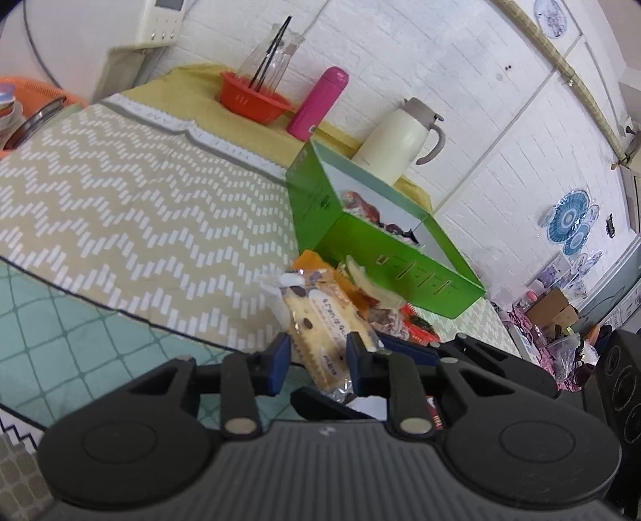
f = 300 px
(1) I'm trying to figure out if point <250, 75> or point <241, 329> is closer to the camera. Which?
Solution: Point <241, 329> is nearer.
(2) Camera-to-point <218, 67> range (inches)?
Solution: Close to 22.4 inches.
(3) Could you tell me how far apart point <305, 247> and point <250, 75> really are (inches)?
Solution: Around 17.9 inches, point to point.
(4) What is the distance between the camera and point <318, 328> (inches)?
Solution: 6.2 inches.
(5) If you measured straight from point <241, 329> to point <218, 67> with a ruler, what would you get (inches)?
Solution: The distance is about 26.6 inches.
